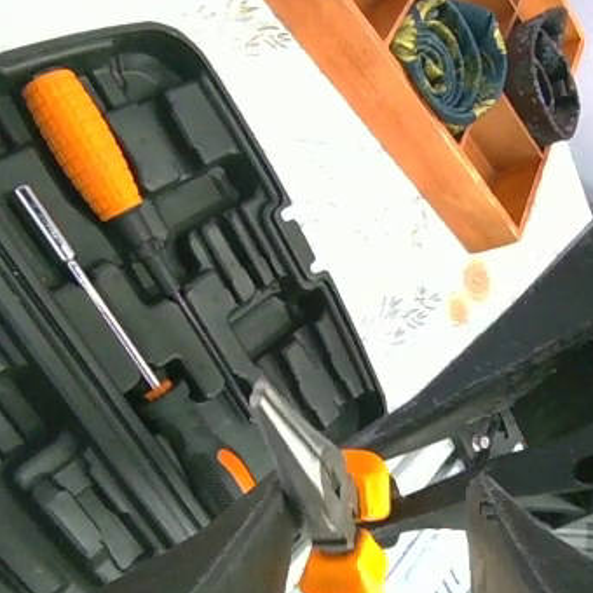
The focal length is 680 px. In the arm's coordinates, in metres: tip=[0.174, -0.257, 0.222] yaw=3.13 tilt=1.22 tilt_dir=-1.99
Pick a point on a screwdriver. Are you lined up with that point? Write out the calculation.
Screwdriver: pixel (220, 477)
Going straight down, the gripper lands at: (344, 484)
Gap right in the image: about 0.078 m, ignoring height (the point only appears left of the landing spot because of the viewpoint)
Gap up in the image: about 0.009 m
Image right, in the arm's axes = (cos(yaw), sin(yaw)) = (cos(3.13), sin(3.13)) = (-1.000, 0.012)
Image up, in the arm's axes = (-sin(yaw), cos(yaw)) = (-0.012, -1.000)
Move = gap right * image right + gap up * image up = 0.078 * (-1.000, 0.012) + 0.009 * (-0.012, -1.000) = (-0.078, -0.008) m
Target = tip + move = (0.174, -0.257) + (-0.078, -0.008) = (0.096, -0.265) m
Length of the move = sqrt((-0.078)^2 + (-0.008)^2) = 0.078 m
Lined up (within 0.02 m)? 0.078 >= 0.02, so no
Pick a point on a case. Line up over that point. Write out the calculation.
Case: pixel (2, 480)
Going straight down, the gripper lands at: (344, 484)
Gap right in the image: about -0.010 m
Gap up in the image: about 0.005 m
Image right, in the arm's axes = (cos(yaw), sin(yaw)) = (cos(3.13), sin(3.13)) = (-1.000, 0.012)
Image up, in the arm's axes = (-sin(yaw), cos(yaw)) = (-0.012, -1.000)
Move = gap right * image right + gap up * image up = -0.010 * (-1.000, 0.012) + 0.005 * (-0.012, -1.000) = (0.010, -0.005) m
Target = tip + move = (0.174, -0.257) + (0.010, -0.005) = (0.184, -0.262) m
Length of the move = sqrt(0.010^2 + (-0.005)^2) = 0.011 m
Lined up before moving (within 0.02 m)? 0.011 < 0.02, so yes
